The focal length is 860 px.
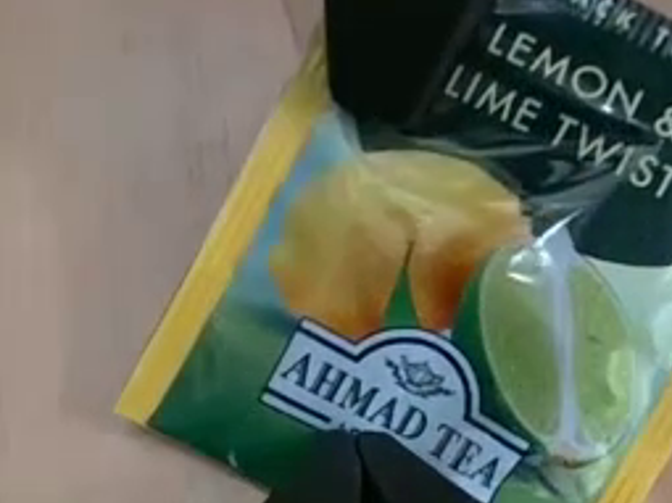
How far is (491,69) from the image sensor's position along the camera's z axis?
0.112 meters

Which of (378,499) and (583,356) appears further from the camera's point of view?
(583,356)

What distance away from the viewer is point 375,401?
0.114m

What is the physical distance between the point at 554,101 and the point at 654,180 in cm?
1.6

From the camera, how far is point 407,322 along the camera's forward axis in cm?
11.3

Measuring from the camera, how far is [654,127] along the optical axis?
0.112 metres

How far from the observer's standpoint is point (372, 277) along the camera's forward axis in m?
0.114

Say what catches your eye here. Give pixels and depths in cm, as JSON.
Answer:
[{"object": "brand label", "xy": [388, 414], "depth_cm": 11.4}, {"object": "yellow-green tea sachet", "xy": [483, 296], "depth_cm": 11.2}]

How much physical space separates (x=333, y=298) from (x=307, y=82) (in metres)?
0.028

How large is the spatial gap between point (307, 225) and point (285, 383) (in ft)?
0.071

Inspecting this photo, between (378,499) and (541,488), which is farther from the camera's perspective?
(541,488)

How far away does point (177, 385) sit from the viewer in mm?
117

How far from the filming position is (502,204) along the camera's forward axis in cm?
11.2

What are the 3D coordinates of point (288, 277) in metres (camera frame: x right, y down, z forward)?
(-0.007, 0.004, 0.115)

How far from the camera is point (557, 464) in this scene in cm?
11.1

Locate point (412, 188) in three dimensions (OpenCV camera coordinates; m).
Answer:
(0.010, -0.008, 0.113)

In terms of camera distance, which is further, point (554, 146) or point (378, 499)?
point (554, 146)

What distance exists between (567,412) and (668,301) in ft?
0.063
